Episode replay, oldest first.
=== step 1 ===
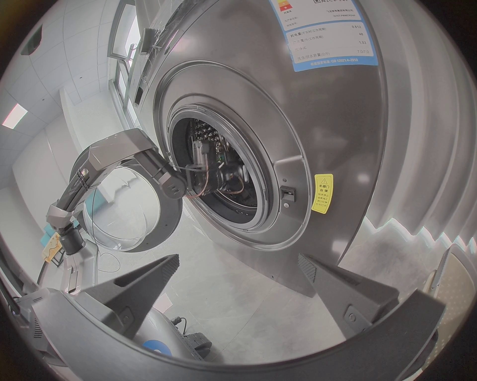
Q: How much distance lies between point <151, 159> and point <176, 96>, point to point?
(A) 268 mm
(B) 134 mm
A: B
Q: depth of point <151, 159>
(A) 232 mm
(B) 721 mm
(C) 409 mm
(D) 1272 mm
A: A
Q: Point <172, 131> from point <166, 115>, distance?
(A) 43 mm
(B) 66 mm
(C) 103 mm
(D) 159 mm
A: A
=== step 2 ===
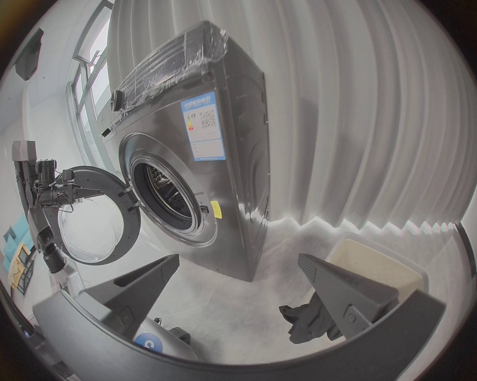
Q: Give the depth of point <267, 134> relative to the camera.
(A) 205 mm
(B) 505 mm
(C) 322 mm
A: B
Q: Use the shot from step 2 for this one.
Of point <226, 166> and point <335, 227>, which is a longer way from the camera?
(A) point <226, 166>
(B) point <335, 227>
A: B
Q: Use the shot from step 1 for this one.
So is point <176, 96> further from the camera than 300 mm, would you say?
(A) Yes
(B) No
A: B
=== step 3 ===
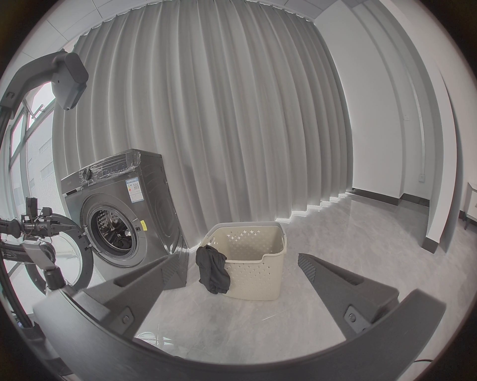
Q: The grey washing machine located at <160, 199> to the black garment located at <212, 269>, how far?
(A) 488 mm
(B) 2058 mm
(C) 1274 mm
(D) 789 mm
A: A
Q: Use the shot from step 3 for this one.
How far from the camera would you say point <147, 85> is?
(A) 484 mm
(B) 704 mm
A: B
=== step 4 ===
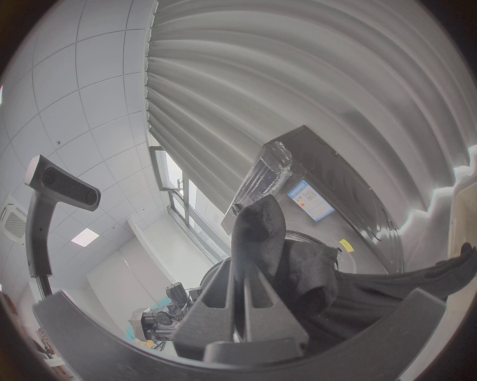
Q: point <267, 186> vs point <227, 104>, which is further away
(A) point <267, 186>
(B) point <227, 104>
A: B
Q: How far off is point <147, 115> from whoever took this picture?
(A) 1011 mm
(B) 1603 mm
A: B
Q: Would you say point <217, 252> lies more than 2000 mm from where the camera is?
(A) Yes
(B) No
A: A
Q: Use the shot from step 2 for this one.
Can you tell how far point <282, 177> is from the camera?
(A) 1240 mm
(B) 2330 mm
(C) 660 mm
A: C
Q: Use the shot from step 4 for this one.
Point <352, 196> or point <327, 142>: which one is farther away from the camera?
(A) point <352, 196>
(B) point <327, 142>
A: B
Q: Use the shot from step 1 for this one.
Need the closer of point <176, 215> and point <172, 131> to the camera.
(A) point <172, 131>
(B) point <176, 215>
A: A
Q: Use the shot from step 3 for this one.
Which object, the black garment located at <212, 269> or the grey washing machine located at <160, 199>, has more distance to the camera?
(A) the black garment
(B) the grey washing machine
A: B
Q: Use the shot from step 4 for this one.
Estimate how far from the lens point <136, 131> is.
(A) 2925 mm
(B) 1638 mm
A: B
